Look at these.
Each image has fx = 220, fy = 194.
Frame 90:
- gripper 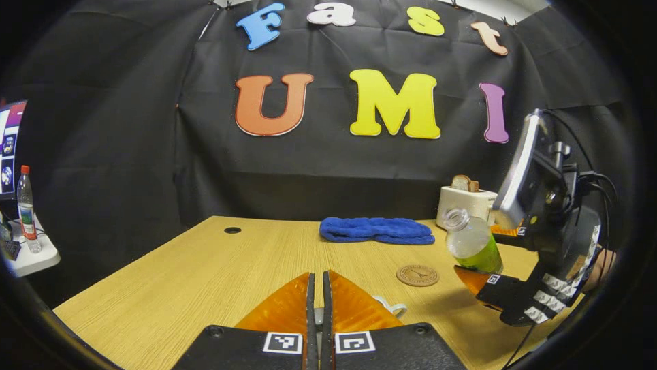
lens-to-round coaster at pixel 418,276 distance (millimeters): 373
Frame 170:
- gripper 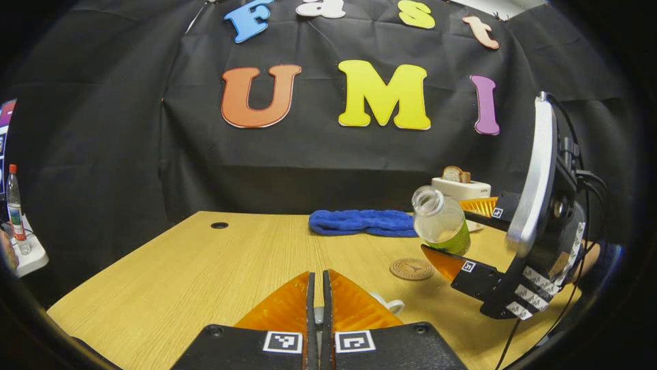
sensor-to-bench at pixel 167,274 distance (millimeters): 280
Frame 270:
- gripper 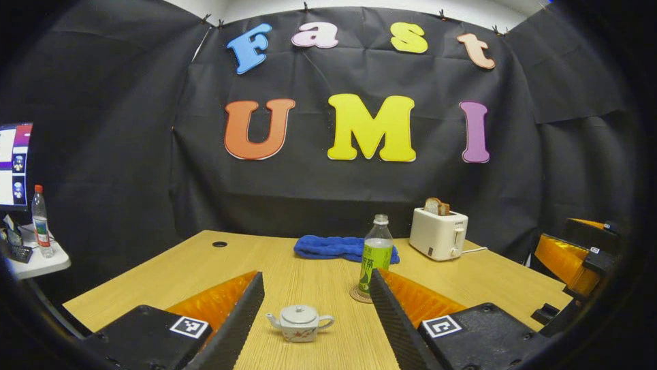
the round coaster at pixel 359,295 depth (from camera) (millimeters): 417
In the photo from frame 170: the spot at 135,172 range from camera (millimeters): 556
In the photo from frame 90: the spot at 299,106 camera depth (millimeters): 751
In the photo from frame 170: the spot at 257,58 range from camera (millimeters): 705
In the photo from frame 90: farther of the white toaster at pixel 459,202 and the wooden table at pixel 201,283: white toaster
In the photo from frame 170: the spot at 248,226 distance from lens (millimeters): 590
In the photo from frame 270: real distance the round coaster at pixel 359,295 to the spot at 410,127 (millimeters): 699
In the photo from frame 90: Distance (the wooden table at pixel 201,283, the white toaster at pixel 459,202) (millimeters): 704
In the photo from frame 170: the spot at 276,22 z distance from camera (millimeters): 695
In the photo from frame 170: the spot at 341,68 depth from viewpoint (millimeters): 712
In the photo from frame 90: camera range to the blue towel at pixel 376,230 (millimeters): 584
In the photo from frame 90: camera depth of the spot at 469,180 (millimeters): 592
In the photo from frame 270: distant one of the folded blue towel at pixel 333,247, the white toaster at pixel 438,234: folded blue towel
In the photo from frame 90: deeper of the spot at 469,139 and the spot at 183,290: spot at 469,139
